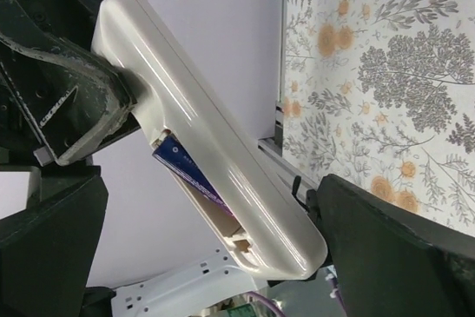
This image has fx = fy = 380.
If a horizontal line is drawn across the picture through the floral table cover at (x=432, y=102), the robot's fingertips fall below it.
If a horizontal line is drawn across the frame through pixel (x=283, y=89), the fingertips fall below it.
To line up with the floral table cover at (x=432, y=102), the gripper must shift right.
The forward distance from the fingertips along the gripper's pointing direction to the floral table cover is 0.186 m.
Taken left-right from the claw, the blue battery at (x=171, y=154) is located 0.016 m left.
